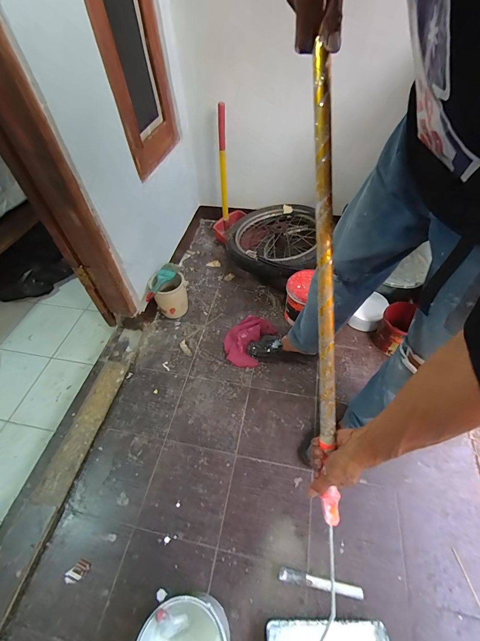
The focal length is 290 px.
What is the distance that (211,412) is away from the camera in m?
1.062

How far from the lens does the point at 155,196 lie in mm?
1221

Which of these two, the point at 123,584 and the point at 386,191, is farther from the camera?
the point at 123,584

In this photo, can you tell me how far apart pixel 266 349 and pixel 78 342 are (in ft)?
3.155

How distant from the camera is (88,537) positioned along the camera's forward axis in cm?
84.7

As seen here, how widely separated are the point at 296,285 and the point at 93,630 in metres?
1.189

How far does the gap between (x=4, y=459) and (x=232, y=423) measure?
86.3 centimetres

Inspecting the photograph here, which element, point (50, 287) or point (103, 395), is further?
point (50, 287)

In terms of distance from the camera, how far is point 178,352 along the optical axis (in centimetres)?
123.7

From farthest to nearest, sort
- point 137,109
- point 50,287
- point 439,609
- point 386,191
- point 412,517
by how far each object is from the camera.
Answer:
point 50,287, point 137,109, point 412,517, point 439,609, point 386,191

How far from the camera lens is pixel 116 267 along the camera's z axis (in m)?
1.046

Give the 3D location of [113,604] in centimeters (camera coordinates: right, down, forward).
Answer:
(-32.7, 73.1, 75.2)

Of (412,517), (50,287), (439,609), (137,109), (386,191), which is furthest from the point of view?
(50,287)

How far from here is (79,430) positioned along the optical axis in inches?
40.52

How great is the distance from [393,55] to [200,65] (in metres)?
0.782

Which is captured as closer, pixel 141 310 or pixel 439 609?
pixel 439 609

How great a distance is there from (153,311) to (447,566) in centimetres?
131.4

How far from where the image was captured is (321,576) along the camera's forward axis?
759mm

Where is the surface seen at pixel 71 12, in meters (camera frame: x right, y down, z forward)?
(-0.416, -0.759, 0.719)

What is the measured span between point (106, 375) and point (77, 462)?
0.318m

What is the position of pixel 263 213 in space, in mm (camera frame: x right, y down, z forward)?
(134, -603, 1648)

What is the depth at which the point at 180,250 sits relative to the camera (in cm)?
163.6

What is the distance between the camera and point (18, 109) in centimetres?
67.1
